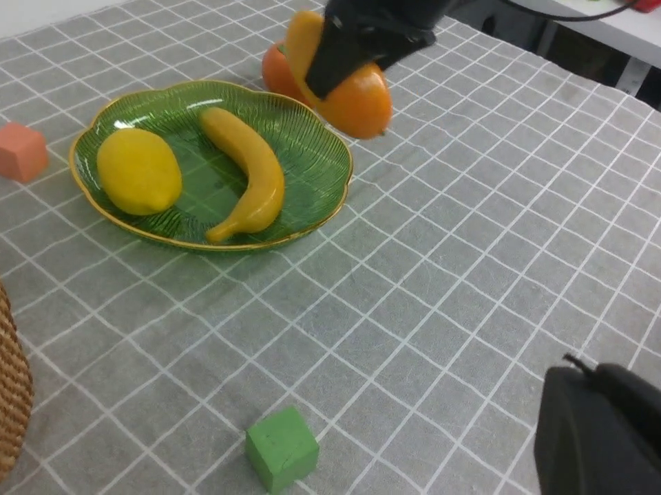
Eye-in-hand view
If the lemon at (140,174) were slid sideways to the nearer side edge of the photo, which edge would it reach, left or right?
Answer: Left.
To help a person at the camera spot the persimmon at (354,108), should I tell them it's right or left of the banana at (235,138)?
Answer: Right.
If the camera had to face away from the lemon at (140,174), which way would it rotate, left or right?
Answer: Right.
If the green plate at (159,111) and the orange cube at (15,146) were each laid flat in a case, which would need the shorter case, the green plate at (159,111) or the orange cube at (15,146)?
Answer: The orange cube.
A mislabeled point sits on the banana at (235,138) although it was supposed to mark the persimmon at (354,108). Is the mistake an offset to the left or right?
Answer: Left.
